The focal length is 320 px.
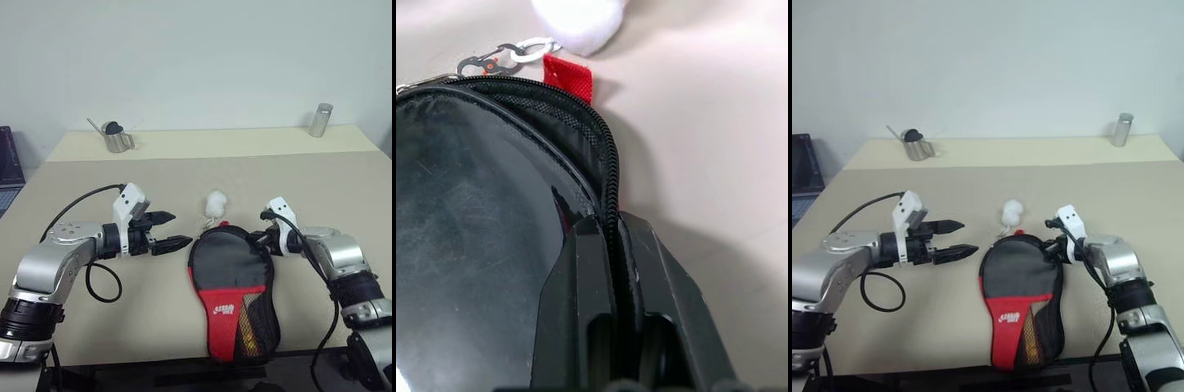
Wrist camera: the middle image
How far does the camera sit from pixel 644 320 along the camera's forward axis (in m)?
0.061

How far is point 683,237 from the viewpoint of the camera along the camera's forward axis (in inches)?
4.34

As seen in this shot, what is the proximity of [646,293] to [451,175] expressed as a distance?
0.312ft

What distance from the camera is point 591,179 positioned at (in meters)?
0.103

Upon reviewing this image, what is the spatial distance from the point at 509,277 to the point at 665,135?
8.1cm

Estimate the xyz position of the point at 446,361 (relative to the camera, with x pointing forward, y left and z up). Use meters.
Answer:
(0.094, 0.043, -0.050)

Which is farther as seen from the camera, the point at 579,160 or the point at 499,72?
the point at 499,72

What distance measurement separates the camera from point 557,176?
10.6cm

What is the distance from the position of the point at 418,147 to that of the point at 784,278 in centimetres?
14.6

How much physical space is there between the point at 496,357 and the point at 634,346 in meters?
0.046

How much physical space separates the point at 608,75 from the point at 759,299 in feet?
0.371

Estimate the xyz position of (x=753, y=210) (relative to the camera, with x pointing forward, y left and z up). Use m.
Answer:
(0.110, -0.053, -0.005)

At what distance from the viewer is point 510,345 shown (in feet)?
0.298

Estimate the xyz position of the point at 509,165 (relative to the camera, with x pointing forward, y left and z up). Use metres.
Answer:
(0.117, 0.030, 0.011)

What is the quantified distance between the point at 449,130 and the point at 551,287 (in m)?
0.098

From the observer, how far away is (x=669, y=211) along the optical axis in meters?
0.116

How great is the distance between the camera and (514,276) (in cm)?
9.9

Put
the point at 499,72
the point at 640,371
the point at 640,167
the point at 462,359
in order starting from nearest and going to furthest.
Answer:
the point at 640,371 < the point at 462,359 < the point at 640,167 < the point at 499,72

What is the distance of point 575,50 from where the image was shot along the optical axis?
0.157 metres

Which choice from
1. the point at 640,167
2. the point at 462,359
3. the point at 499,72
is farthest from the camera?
the point at 499,72

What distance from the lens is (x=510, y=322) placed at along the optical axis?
0.093 metres

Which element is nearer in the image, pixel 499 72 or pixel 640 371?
pixel 640 371

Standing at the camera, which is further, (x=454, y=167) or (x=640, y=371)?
(x=454, y=167)
